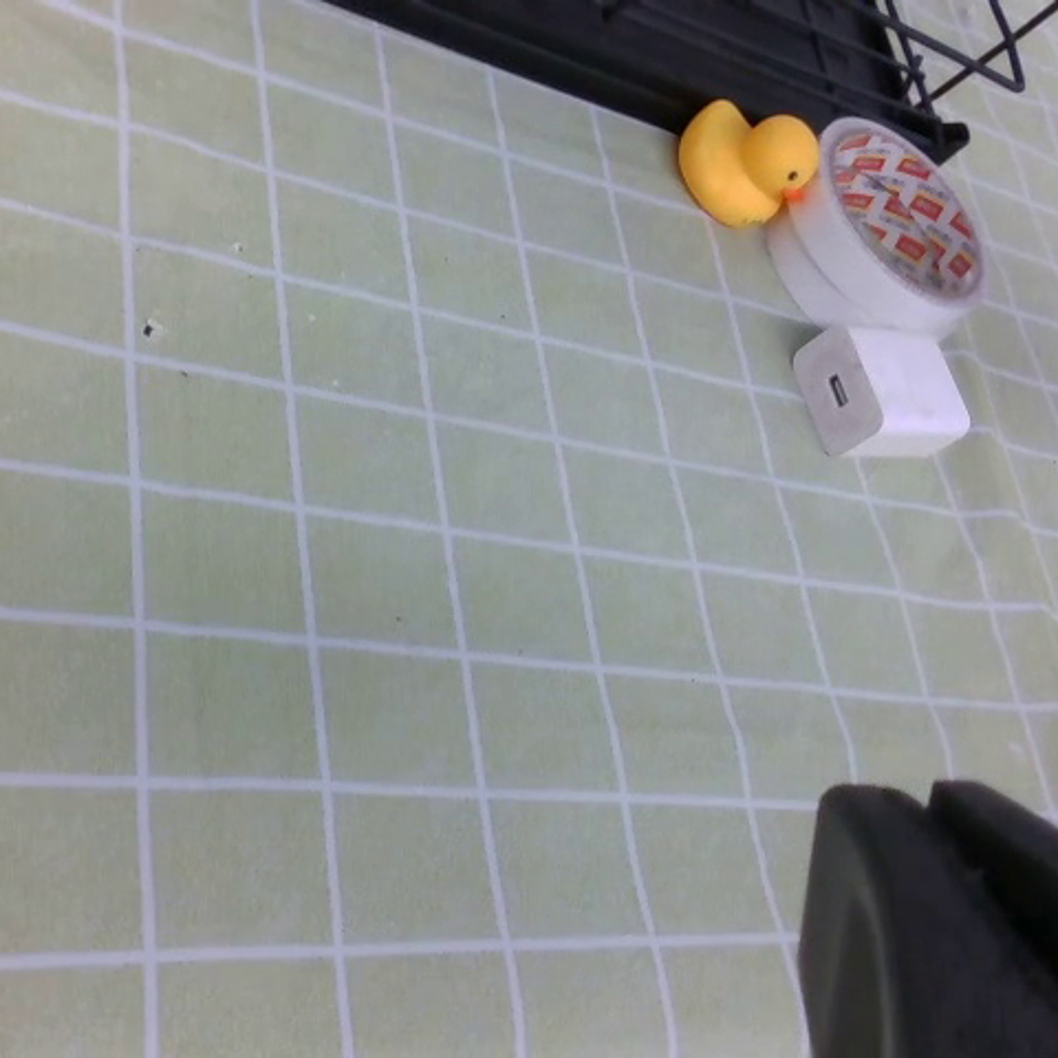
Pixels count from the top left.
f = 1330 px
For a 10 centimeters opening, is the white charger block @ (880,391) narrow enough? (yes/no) Yes
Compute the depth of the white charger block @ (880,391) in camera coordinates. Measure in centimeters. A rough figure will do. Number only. 49
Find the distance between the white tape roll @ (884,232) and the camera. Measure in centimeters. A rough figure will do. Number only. 57
